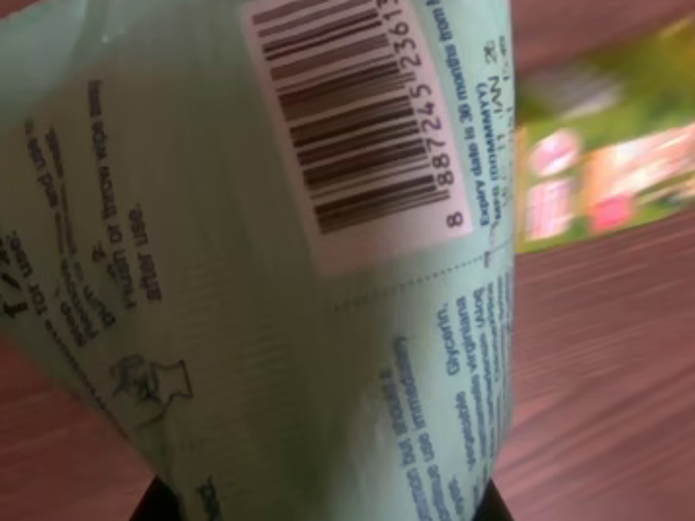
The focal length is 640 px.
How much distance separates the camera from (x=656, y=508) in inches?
13.81

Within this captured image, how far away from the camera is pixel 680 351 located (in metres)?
0.326

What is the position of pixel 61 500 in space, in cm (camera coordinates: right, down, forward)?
(-13.2, 11.1, 28.9)

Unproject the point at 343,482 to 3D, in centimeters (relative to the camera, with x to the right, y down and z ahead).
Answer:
(-0.1, 2.2, 6.3)

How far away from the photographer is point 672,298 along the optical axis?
1.038 feet

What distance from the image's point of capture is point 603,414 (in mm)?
328

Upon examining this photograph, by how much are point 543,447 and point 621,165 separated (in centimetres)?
15.6

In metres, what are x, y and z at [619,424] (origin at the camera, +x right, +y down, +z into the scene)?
(0.136, 0.082, 0.332)

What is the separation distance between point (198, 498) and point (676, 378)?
0.322 meters

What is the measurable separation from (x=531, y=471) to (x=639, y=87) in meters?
0.192

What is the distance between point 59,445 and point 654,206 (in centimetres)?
27.2

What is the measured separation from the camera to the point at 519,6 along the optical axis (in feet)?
0.866

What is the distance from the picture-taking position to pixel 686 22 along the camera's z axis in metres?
0.277

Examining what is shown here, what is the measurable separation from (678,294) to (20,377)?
30.7 centimetres

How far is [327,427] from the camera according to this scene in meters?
0.064

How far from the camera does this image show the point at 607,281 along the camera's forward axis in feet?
1.009

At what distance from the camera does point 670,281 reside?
0.313 m
